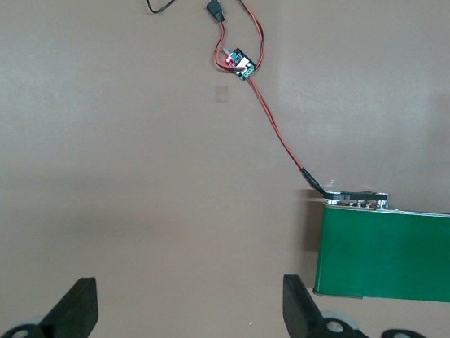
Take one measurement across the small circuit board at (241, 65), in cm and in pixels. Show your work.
Real span ≈ 5.2 cm
Edges: (229, 53), (250, 74)
Span in the image = √((250 − 229)² + (74 − 53)²) = 30 px
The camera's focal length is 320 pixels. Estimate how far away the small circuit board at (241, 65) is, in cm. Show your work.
Depth = focal length × real span / span in the image = 320 × 5.2 / 30 = 55.5 cm
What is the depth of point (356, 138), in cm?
57.9
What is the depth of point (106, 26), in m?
0.553
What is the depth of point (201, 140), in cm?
57.4
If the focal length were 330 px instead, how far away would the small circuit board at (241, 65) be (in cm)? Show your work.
Depth = focal length × real span / span in the image = 330 × 5.2 / 30 = 57.2 cm
